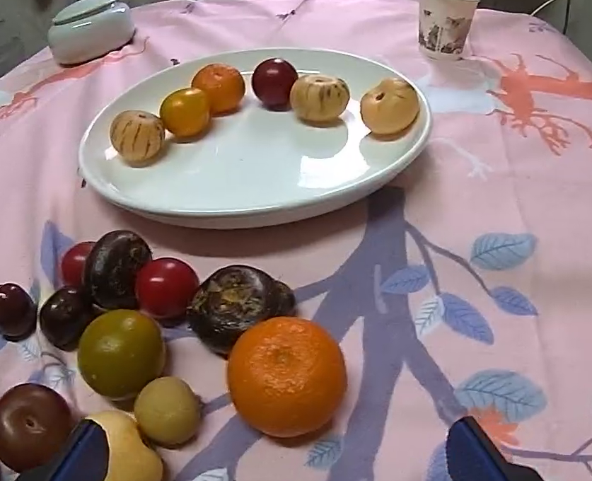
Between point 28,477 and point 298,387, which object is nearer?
point 28,477

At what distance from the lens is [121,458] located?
131 millimetres

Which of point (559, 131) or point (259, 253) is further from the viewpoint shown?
point (559, 131)

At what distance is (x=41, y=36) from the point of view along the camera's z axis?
4.131 ft

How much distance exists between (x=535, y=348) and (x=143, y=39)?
62.5cm

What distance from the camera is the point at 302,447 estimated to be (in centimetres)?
15.8

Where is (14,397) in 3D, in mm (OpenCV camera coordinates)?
(-115, 60, 142)

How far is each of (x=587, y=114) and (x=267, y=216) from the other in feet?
1.094

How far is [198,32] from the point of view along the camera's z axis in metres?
0.563

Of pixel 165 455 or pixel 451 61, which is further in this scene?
pixel 451 61

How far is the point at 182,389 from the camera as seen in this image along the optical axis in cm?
16.0

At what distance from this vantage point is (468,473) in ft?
0.294

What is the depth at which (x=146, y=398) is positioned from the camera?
6.07 inches

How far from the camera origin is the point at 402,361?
0.605 feet

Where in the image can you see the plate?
(257, 194)

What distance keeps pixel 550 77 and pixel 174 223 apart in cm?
42.1

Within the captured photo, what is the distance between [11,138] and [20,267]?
0.238m

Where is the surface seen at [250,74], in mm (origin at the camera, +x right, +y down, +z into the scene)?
(-42, -157, 388)
